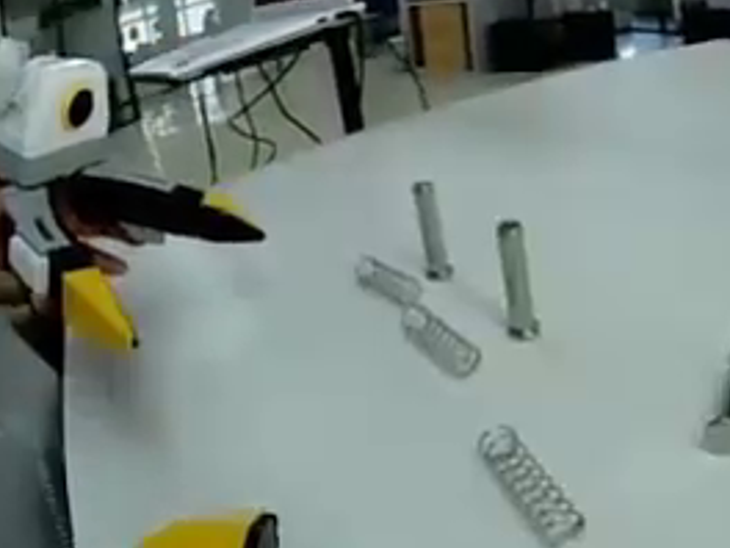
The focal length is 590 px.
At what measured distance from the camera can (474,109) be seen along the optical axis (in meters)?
0.760

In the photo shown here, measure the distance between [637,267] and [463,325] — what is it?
11.5cm

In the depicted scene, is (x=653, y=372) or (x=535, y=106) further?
(x=535, y=106)

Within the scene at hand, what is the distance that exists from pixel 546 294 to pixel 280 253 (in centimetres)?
23.0

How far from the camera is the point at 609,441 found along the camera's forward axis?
0.208 m

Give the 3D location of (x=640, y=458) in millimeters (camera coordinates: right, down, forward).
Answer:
(100, 70, 194)

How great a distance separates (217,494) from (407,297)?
0.546ft

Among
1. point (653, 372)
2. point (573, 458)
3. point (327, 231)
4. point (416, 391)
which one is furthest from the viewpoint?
point (327, 231)

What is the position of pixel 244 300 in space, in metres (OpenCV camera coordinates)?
(-0.086, 0.017, 0.408)

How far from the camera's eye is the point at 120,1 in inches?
196.03

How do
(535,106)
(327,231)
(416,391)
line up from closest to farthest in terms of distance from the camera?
(416,391)
(327,231)
(535,106)

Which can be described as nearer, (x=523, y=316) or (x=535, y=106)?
(x=523, y=316)

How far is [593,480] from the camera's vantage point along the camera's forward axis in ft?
0.633

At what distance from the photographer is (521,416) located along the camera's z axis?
23.7 cm

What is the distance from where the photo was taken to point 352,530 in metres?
0.204

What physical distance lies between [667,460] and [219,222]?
0.917ft

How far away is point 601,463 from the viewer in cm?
19.8

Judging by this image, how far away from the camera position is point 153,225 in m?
0.355

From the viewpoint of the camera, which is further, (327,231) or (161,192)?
(327,231)

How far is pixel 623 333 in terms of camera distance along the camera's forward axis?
27.0cm

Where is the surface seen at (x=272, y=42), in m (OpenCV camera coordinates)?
(-0.131, -0.280, 0.690)

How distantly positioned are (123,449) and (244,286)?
0.174 meters

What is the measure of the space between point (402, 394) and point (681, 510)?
0.140m
